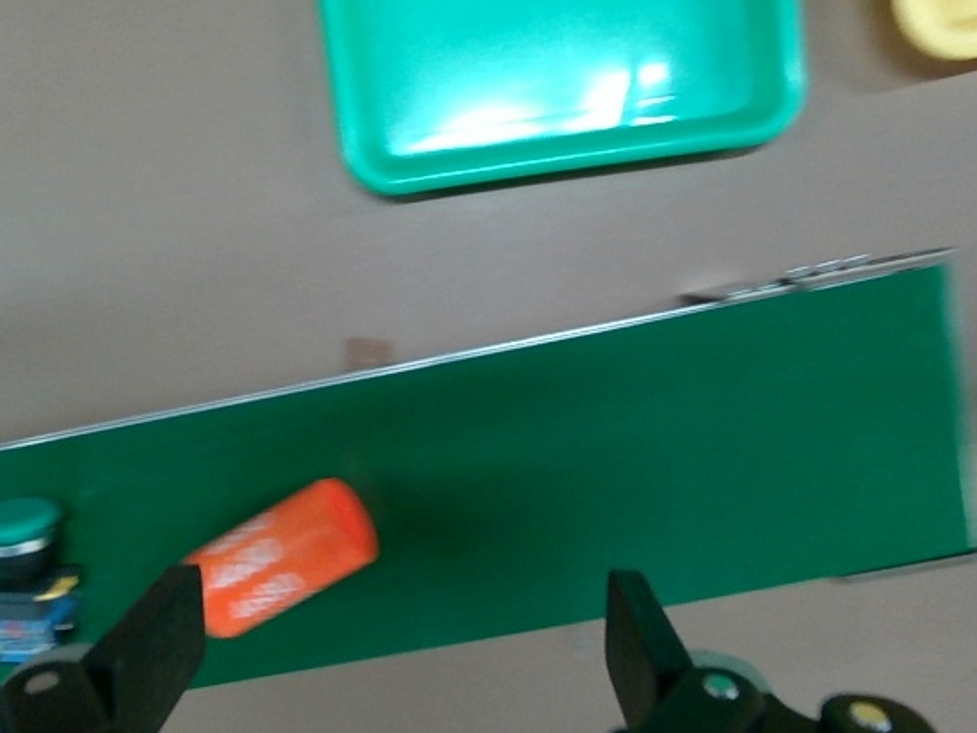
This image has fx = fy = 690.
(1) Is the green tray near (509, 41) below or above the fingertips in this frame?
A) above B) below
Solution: A
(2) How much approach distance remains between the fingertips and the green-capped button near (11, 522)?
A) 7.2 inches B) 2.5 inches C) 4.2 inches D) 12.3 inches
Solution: A
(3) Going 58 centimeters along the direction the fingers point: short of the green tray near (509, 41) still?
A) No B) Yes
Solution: A
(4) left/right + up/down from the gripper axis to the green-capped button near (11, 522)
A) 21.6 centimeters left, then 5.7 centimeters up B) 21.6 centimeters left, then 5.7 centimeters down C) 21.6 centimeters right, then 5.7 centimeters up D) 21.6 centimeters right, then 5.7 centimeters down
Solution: B
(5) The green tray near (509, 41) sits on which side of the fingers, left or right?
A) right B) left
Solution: A
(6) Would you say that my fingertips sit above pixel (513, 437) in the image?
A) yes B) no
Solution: B
